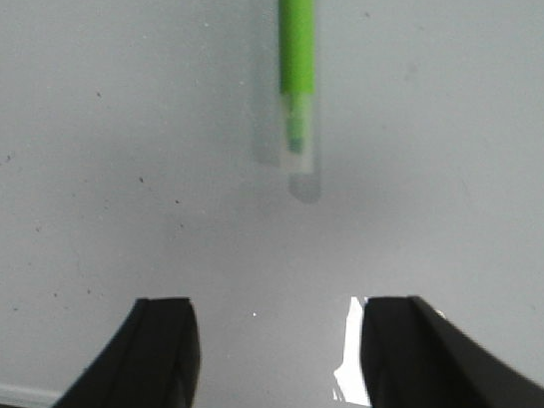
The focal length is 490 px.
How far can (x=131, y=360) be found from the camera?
0.088 metres

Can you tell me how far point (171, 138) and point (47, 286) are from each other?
0.097 metres

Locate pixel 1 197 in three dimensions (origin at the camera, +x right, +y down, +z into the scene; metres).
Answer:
(-0.136, -0.004, 0.249)

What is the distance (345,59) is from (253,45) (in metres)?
0.045

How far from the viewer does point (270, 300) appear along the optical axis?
9.35 inches

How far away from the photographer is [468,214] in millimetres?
229

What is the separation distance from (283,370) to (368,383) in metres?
0.141

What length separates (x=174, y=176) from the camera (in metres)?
0.241

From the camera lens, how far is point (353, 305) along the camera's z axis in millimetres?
234

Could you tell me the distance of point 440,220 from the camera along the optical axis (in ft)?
0.754

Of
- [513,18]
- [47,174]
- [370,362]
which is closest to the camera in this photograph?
[370,362]

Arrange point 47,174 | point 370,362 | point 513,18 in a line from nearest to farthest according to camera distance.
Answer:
point 370,362 → point 513,18 → point 47,174

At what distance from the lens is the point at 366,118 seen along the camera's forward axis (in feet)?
0.764

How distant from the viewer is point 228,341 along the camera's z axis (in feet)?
0.785

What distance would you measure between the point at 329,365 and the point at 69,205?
15.0 centimetres

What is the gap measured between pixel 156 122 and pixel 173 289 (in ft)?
0.273

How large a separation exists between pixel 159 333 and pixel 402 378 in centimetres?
4.6

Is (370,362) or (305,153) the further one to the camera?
(305,153)

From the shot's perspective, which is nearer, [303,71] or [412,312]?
[412,312]

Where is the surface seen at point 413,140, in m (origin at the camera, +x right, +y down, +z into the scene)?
(0.067, -0.030, 0.231)

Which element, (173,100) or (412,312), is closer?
(412,312)

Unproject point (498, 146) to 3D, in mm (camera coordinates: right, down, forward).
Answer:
(105, -27, 227)

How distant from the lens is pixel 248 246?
23.9 cm
